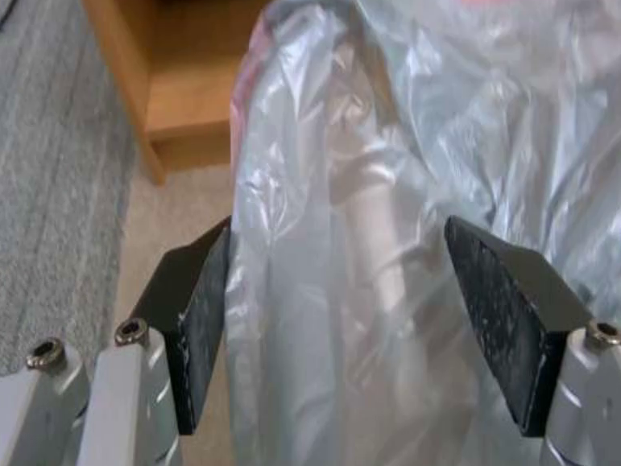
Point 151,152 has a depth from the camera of 454 millimetres.
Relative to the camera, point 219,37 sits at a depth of 503 millimetres.
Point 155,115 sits 445 millimetres from the camera.
